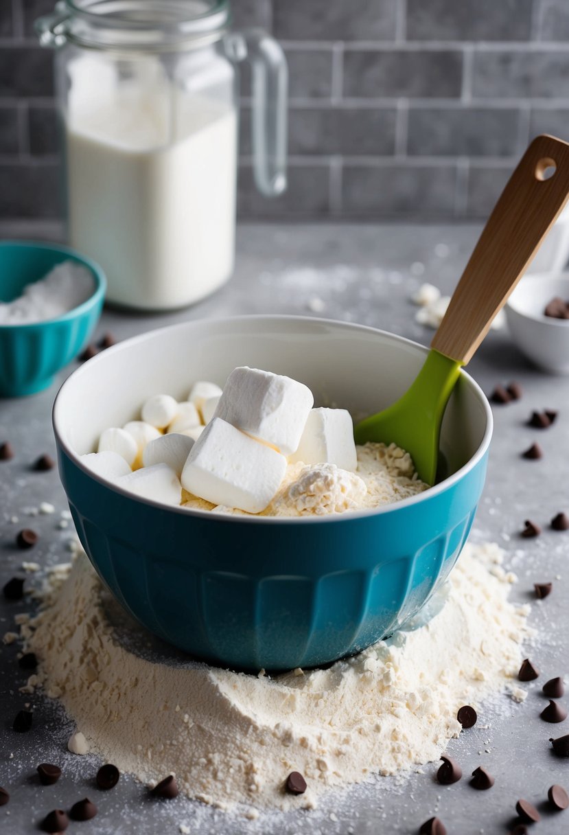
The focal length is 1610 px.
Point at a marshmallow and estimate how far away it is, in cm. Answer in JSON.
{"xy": [233, 468], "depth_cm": 75.9}
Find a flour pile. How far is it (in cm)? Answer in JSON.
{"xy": [277, 711], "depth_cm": 76.2}
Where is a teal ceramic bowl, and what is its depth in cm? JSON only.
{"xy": [267, 557], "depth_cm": 71.1}
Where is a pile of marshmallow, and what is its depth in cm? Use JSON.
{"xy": [224, 441], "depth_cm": 76.8}
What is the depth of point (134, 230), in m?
1.13
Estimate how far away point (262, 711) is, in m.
0.76
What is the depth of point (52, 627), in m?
0.83
